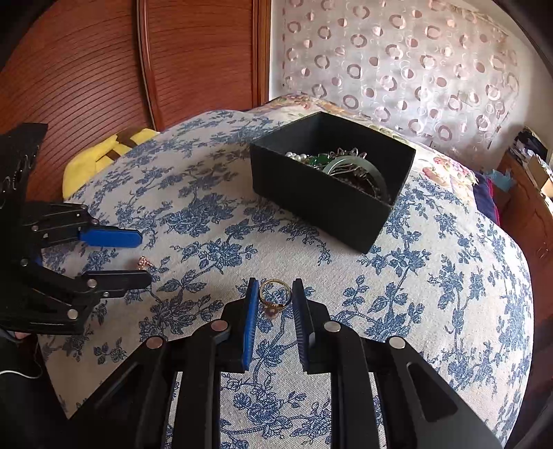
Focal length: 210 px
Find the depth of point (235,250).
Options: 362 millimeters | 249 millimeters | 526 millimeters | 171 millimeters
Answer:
171 millimeters
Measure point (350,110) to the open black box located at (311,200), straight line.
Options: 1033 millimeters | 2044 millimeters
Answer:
2044 millimeters
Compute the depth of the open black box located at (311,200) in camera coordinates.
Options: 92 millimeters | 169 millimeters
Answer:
169 millimeters
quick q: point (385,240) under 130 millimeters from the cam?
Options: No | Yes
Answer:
No
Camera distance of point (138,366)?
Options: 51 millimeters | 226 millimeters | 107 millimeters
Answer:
51 millimeters
